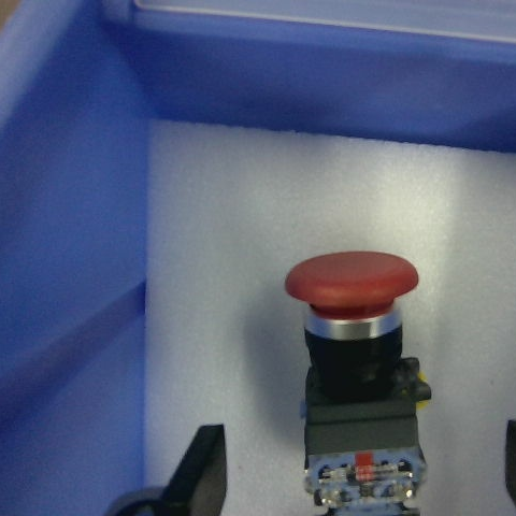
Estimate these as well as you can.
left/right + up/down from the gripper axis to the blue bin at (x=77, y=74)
left 6.9 cm, then up 10.4 cm

